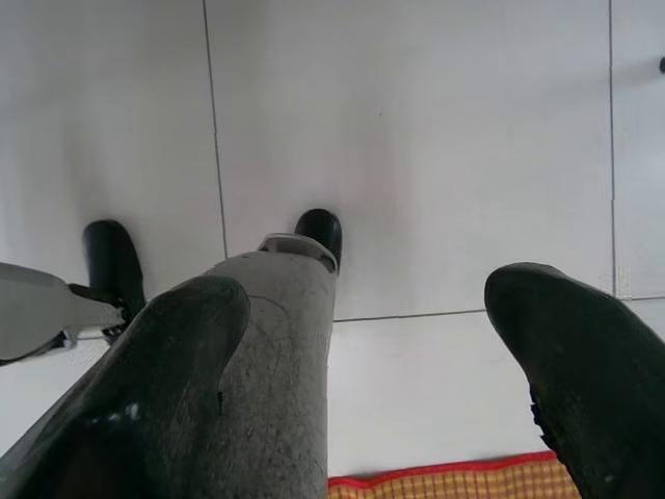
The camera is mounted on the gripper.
From where the picture was taken, the point at (616, 194) is about 558 mm away.
The straight-line distance between the point at (437, 309) and the point at (174, 423) is 545 mm.
The point at (616, 194) lies at a distance from the point at (564, 172) of about 76 mm.
Measured from the camera, the point at (564, 172) is 554 mm away.
Comparing the point at (437, 309) and the point at (174, 423), the smaller distance from the camera belongs to the point at (174, 423).
The Euclidean distance from the point at (130, 292) to the point at (459, 21) measures 559 mm.
The point at (130, 292) lies at roughly 576 mm from the camera.
